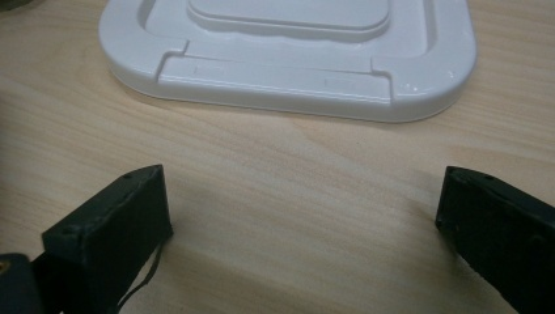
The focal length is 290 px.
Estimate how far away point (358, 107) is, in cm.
11.2
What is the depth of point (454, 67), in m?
0.114
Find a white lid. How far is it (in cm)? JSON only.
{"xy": [359, 59], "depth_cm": 12.4}
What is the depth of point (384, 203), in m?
0.101
